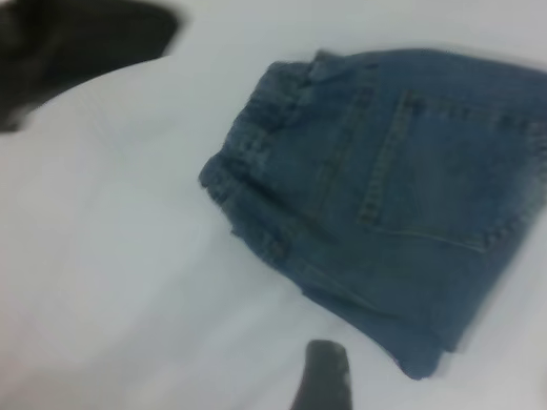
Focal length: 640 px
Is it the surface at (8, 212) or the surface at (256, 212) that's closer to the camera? the surface at (256, 212)
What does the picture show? A folded blue denim garment rests on a white surface, with dark gripper parts at the edges of the view.
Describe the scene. A folded piece of blue denim clothing lies on a plain white surface, with a stitched pocket facing up. Blurry dark shapes, probably parts of the gripper, show at the upper left and the bottom edge. Nothing else is clearly visible on the surface.
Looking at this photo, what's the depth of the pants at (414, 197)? 53.4 cm
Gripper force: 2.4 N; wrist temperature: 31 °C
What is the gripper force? The gripper force is 2.4 N.
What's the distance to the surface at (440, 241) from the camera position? 51.0 cm
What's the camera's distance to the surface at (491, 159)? 52.0 cm
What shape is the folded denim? It is roughly four-sided, with uneven edges.
